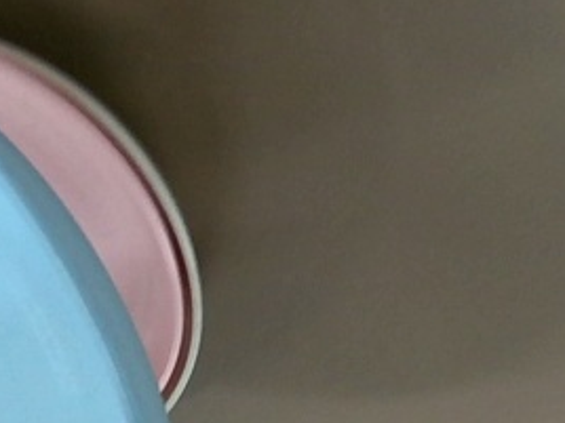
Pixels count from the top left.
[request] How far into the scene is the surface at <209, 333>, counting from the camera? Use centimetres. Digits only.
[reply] 33.5
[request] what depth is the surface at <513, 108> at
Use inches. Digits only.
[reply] 10.8
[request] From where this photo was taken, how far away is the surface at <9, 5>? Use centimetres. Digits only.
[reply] 28.3
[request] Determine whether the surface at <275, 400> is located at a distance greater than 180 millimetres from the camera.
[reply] Yes
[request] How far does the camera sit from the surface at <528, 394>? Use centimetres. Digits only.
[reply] 32.6
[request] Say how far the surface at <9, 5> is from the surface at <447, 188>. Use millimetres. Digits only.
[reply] 168
